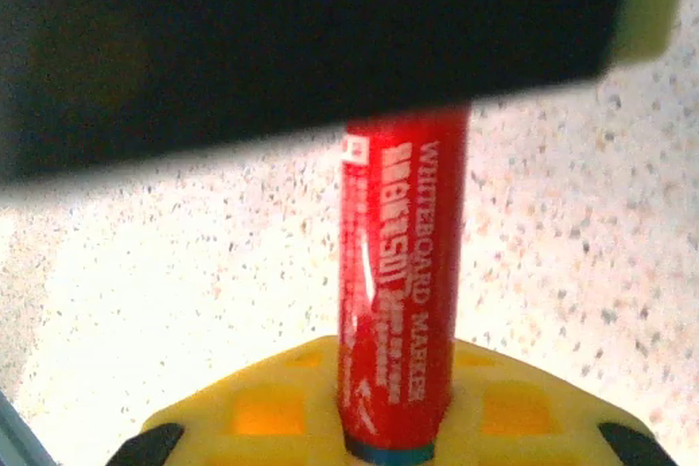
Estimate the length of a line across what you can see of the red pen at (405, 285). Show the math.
True span ~ 1.4 cm
Opposite edges: (340, 282), (457, 289)
Apparent span = sqrt((457 - 340)**2 + (289 - 282)**2) = 117 px
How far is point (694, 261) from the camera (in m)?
0.147
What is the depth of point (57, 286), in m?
0.342
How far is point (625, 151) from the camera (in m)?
0.159
